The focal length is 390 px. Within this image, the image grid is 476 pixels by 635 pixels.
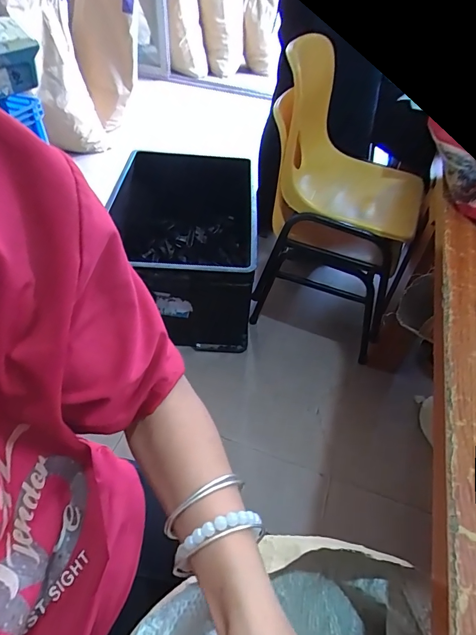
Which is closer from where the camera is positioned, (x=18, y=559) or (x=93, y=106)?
(x=18, y=559)

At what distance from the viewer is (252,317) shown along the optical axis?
1164 mm

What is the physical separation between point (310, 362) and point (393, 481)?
1.177 ft

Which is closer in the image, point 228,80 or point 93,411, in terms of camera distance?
point 93,411

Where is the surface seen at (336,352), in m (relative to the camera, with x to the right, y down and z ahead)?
(0.285, 0.101, 1.115)

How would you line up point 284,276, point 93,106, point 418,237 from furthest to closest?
point 93,106, point 284,276, point 418,237

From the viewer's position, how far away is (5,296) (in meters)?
0.176

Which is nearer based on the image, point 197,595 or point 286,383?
point 197,595

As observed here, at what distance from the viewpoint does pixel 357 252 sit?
872mm

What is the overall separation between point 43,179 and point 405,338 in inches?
39.73

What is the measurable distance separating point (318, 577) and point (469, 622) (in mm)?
153

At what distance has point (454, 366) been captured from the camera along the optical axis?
1.257ft

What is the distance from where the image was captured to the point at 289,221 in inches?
35.66

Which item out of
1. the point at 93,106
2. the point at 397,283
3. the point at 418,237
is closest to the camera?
the point at 418,237

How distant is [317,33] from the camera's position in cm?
73.8

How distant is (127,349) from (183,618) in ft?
0.797

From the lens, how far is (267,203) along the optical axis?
127.3 cm

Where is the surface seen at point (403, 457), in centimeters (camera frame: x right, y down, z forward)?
(37.4, 31.5, 87.3)

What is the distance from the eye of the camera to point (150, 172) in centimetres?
125.3

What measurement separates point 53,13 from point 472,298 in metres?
1.835

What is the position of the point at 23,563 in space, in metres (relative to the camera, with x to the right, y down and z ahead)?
(-0.126, 0.145, 0.228)

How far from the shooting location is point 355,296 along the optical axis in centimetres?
96.9

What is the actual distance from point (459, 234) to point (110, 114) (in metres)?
1.880
